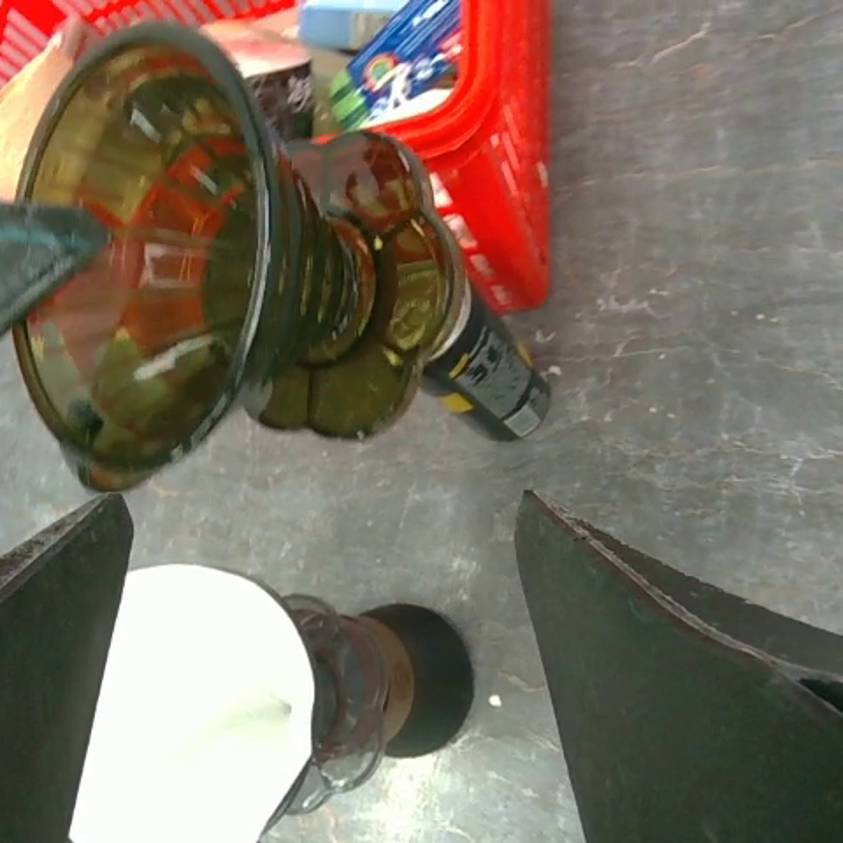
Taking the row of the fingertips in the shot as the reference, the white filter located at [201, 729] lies below it.
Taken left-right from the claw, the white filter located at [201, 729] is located 1.7 inches to the left.
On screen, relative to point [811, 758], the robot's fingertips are higher.
